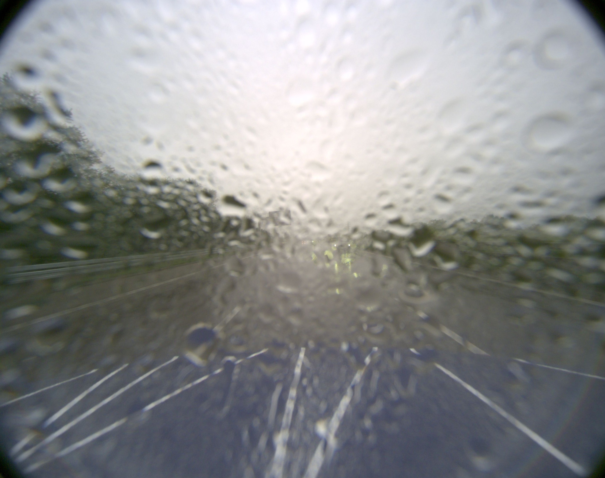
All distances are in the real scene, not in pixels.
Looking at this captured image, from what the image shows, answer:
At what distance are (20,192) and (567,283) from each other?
79.4ft

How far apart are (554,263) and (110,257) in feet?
76.6

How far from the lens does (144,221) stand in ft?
93.8

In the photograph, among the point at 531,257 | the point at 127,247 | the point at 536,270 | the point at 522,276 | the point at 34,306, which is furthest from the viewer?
the point at 127,247

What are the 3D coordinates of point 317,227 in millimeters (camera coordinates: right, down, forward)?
(167, -170, 2557)

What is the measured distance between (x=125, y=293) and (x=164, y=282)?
174cm

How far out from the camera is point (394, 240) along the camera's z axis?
1951 centimetres

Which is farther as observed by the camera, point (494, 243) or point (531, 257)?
point (494, 243)

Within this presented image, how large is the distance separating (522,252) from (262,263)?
44.4ft

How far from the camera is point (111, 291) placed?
7615 mm

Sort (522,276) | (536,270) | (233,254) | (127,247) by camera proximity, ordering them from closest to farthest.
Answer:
(536,270), (522,276), (233,254), (127,247)

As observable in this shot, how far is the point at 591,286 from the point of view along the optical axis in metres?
5.28

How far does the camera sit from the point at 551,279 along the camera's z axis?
613 centimetres

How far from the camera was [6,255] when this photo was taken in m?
10.3

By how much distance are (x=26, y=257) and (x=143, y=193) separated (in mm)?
20983

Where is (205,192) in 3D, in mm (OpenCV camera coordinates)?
(-20275, -10149, 43864)

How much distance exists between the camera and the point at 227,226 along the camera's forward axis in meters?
53.8

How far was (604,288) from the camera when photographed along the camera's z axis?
509 centimetres

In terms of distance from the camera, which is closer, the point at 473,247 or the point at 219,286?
the point at 219,286

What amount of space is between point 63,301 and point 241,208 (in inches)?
2732

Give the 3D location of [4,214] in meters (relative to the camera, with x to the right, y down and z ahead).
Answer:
(-14.39, -1.30, 10.20)

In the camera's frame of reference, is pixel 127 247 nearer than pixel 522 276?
No

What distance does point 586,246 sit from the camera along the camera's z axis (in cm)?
622
